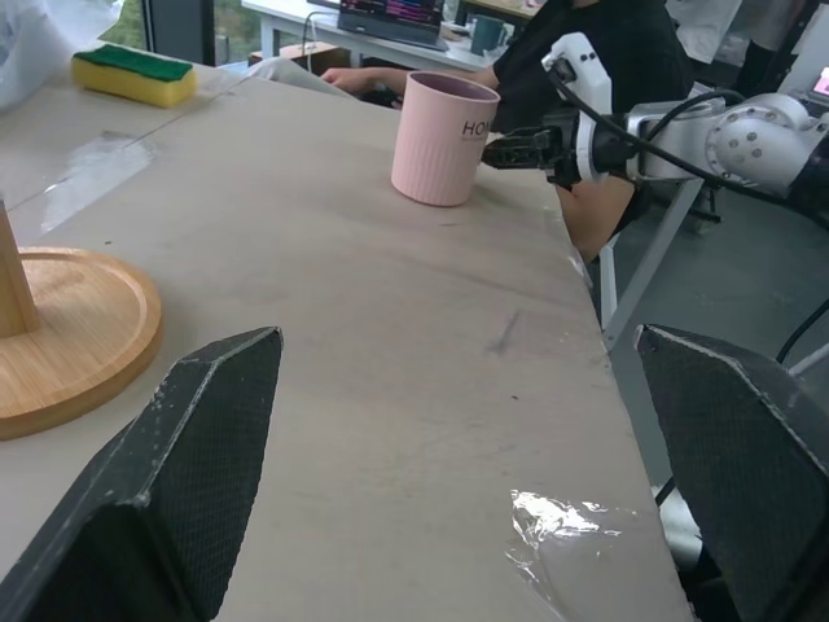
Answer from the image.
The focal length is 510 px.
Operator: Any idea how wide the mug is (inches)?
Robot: 2.8
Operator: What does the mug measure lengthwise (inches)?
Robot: 4.4
